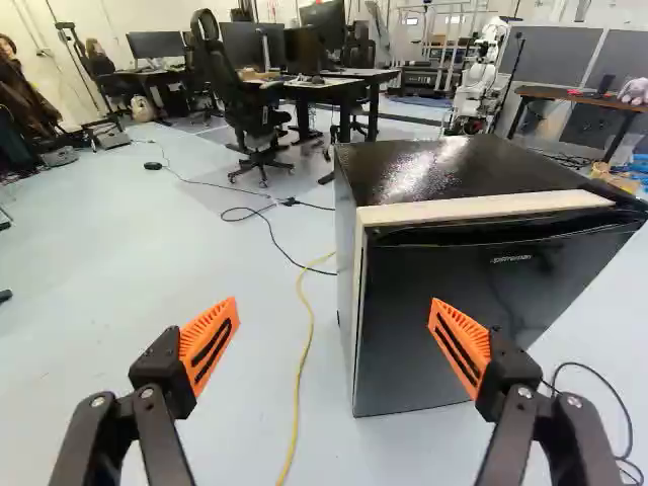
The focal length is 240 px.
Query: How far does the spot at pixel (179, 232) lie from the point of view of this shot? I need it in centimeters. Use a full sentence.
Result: The distance from the camera to the spot at pixel (179, 232) is 174.3 centimeters.
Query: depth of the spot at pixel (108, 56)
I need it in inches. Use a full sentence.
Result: Along the camera's viewing axis, the spot at pixel (108, 56) is 150.6 inches out.
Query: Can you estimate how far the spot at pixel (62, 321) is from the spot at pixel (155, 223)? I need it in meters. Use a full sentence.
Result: As the crow flies, the spot at pixel (155, 223) to the spot at pixel (62, 321) is 0.887 meters.
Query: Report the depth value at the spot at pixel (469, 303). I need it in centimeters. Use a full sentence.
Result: In camera coordinates, the spot at pixel (469, 303) has a depth of 45.8 centimeters.
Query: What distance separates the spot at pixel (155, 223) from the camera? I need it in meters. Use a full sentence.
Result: The spot at pixel (155, 223) has a depth from the camera of 1.851 meters.
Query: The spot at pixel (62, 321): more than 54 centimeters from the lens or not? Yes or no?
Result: Yes.
